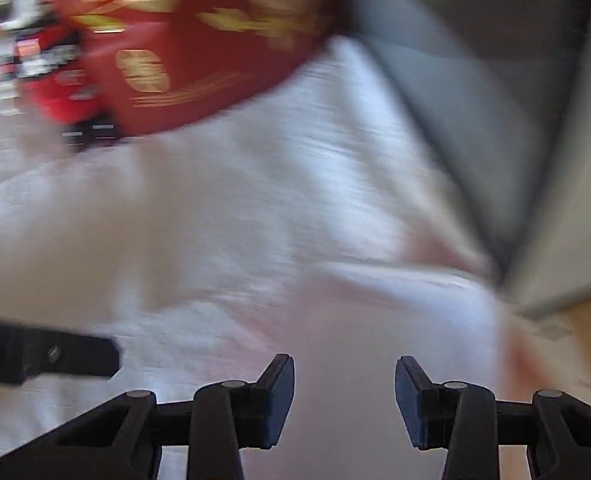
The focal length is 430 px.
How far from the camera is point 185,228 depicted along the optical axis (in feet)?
0.934

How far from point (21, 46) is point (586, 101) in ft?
1.287

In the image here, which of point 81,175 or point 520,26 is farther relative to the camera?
point 81,175

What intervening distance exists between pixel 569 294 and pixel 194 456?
0.202m

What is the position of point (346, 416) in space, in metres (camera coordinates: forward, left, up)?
(0.191, -0.023, -0.083)

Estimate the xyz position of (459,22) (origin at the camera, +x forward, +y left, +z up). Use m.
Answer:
(0.172, -0.073, 0.102)

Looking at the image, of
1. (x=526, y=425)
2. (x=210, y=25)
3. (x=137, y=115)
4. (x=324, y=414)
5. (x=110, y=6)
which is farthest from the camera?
(x=137, y=115)

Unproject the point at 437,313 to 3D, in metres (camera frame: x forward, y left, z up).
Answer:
(0.200, -0.068, -0.035)

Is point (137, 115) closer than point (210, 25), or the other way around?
point (210, 25)

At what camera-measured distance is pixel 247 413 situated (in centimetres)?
9.3

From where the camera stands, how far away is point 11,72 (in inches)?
12.16

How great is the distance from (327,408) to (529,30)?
18.1cm

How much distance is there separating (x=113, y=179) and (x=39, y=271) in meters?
0.096

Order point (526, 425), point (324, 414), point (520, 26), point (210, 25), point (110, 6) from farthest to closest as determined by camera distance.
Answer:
point (210, 25) > point (110, 6) > point (324, 414) > point (520, 26) > point (526, 425)

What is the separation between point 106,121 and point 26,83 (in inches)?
3.49

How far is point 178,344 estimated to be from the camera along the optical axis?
233mm

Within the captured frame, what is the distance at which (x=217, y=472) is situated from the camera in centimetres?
6.0

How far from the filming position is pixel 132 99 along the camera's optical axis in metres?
0.347

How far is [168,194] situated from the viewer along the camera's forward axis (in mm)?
308

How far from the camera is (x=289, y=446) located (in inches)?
7.42

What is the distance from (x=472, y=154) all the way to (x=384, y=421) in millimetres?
135

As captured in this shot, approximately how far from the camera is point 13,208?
34.9cm

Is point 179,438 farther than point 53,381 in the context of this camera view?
No
